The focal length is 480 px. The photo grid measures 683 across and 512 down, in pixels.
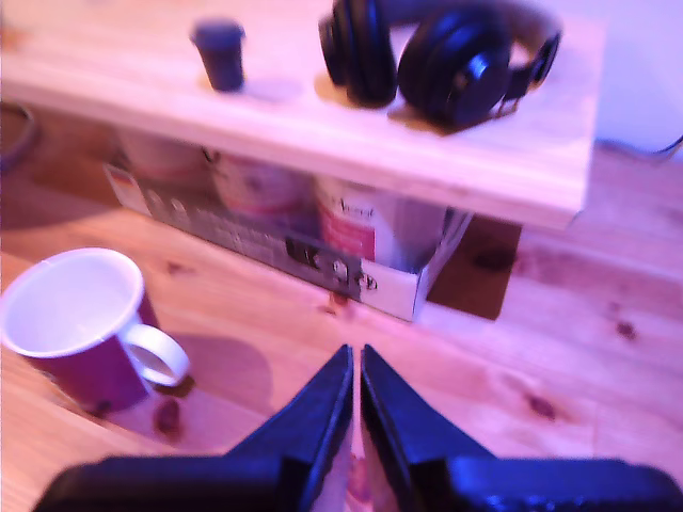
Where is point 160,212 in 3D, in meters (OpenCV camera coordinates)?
(-0.176, -0.041, 0.458)

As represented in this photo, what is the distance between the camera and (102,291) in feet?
1.05

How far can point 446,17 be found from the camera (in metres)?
0.28

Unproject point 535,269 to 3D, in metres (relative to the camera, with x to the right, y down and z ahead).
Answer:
(0.164, 0.012, 0.427)

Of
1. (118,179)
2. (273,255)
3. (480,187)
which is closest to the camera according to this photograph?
(480,187)

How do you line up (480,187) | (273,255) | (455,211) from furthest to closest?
1. (273,255)
2. (455,211)
3. (480,187)

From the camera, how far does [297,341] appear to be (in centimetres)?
37.6

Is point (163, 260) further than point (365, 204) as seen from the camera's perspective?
Yes

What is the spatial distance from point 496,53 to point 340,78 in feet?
0.34

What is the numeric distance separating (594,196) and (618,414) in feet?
0.79

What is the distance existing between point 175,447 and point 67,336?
9.9cm

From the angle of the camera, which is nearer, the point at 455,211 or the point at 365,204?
the point at 365,204

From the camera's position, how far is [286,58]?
0.40m

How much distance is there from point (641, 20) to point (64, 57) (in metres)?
0.52

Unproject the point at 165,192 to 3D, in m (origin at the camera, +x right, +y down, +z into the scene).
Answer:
(-0.161, -0.056, 0.430)

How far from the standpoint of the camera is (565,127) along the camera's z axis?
1.054 ft

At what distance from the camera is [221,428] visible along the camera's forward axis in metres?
0.33

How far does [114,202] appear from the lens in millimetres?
495

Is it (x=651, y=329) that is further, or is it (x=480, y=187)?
(x=651, y=329)

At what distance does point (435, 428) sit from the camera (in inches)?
3.42

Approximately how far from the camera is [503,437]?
0.32 m

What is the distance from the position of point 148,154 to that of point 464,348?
11.83 inches

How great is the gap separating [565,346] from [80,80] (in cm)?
41.9
